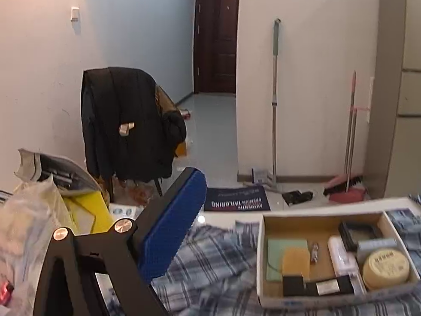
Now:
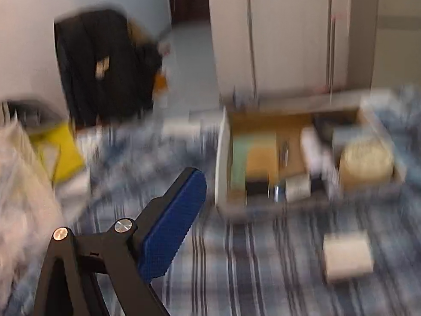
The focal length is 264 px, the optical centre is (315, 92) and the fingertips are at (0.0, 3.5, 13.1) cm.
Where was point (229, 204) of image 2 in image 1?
[266, 294]
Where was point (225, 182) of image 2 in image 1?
[262, 275]
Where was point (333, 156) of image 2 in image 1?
[357, 263]
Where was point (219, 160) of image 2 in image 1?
[258, 259]
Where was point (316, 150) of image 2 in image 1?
[343, 256]
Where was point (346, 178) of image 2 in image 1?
[369, 282]
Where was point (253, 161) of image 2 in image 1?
[288, 259]
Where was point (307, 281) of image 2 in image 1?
out of view
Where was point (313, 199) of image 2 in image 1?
[340, 294]
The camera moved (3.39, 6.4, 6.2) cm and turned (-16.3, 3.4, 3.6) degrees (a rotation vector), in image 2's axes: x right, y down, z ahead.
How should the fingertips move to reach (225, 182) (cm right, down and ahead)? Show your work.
In image 1: (262, 275)
Lens distortion: large, but it has little effect on this depth
Without the rotation = (262, 275) rotated by (16.3, -3.4, -3.6) degrees = (262, 184)
Shift in x = 262 − 225 = 37 px
Pixels from centre = 262 − 315 = -53 px
Depth = (focal length × move right − pixels from centre × move ahead) / shift = (264 × 3.39 − (-53) × 6.2) / 37 = (894.96 − (-328.6)) / 37 = 1223.56 / 37 = 33.1 cm
Right of the camera ≈ -12.2 cm
Down from the camera ≈ 12.1 cm
Offset = (right, down, depth) − fingertips = (-12.2, 12.1, 33.1) − (0.0, 3.5, 13.1) = (-12.2, 8.6, 20.0) cm
Is that point where the fingertips would close? no
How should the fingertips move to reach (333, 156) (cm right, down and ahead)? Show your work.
In image 1: (357, 263)
Lens distortion: too large to triangulate
Depth by eye ≈ 38.0 cm
Right of the camera = (x − centre x) × depth / focal length = (333 − 315) × 38.0 / 264 = 2.6 cm
Down from the camera = (y − centre y) × depth / focal length = (156 − 92) × 38.0 / 264 = 9.2 cm
Offset = (right, down, depth) − fingertips = (2.6, 9.2, 38.0) − (0.0, 3.5, 13.1) = (2.6, 5.7, 24.9) cm
Is that point where the fingertips would close? no
